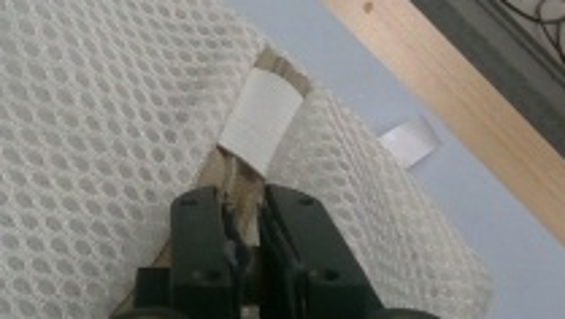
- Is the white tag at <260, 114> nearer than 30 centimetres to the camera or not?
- Yes
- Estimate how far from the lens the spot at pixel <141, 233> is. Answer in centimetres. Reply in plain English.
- Looks like 9.3 centimetres.
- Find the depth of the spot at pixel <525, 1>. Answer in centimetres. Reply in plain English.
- Estimated at 143.9 centimetres.
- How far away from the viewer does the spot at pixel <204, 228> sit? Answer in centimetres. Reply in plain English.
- Around 8.4 centimetres.
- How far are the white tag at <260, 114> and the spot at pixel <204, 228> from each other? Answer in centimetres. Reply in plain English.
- 4.9 centimetres or so.
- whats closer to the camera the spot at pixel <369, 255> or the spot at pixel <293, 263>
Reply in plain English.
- Closer: the spot at pixel <293, 263>
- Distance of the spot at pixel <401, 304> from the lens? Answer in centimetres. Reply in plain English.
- It's roughly 11.7 centimetres from the lens.
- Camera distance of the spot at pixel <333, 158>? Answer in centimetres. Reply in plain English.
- Somewhere near 13.5 centimetres.
